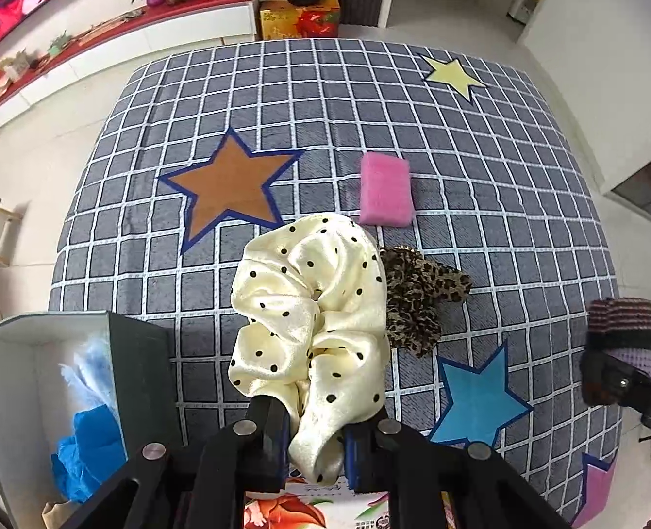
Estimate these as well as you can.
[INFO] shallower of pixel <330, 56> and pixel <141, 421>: pixel <141, 421>
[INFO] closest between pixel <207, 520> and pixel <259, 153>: pixel <207, 520>
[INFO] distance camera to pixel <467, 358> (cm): 24.9
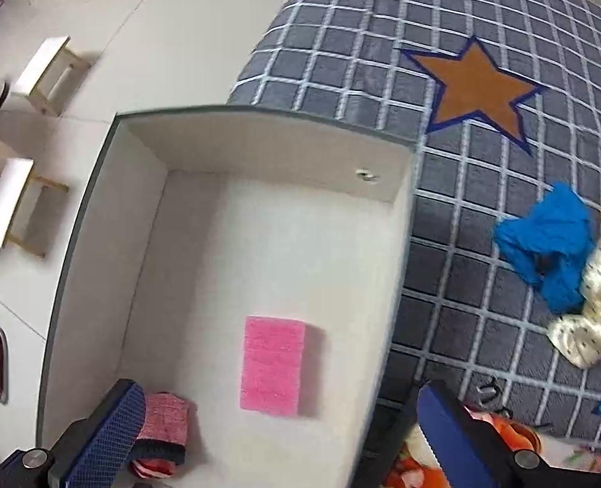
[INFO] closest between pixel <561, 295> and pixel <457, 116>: pixel <561, 295>
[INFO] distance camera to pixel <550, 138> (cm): 28.3
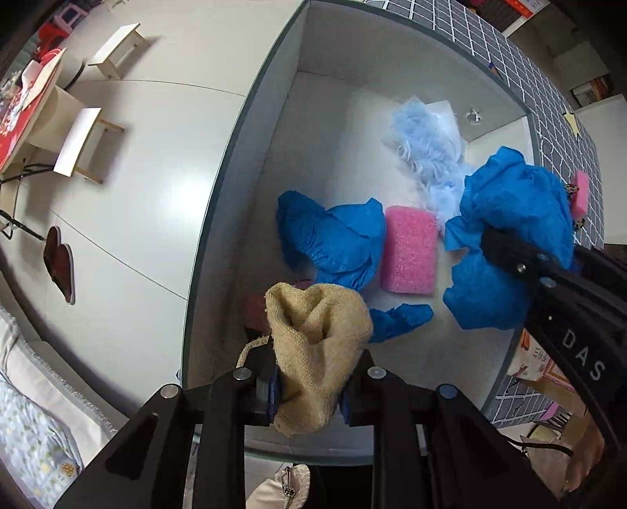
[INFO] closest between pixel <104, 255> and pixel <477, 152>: pixel <477, 152>
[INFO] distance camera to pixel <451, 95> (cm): 14.3
